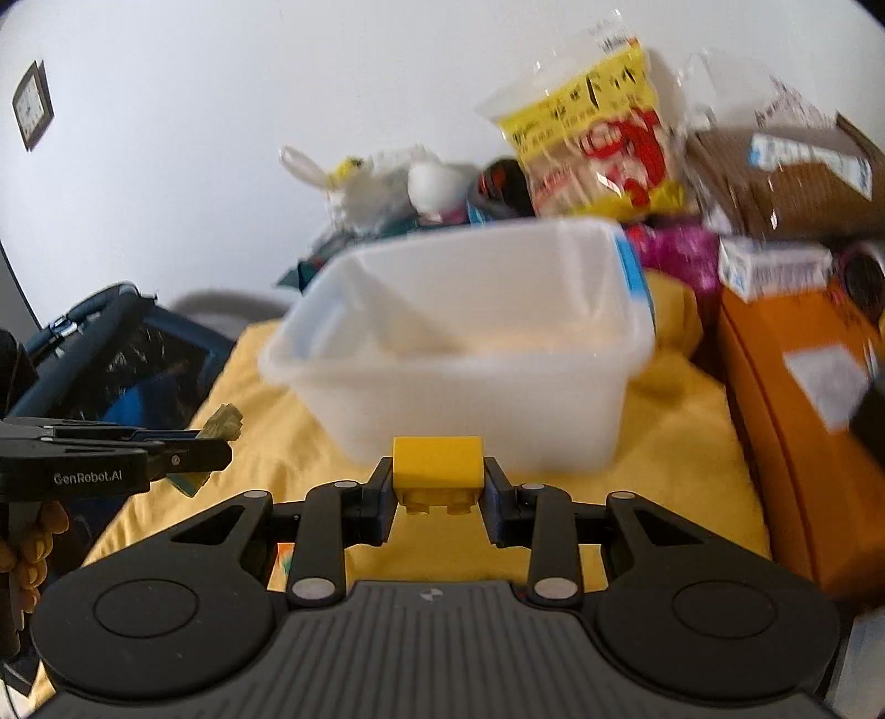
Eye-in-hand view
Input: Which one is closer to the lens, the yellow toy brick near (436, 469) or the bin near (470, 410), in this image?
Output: the yellow toy brick
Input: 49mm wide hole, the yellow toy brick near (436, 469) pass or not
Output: yes
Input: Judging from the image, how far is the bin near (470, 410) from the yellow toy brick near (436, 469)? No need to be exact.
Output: 6in
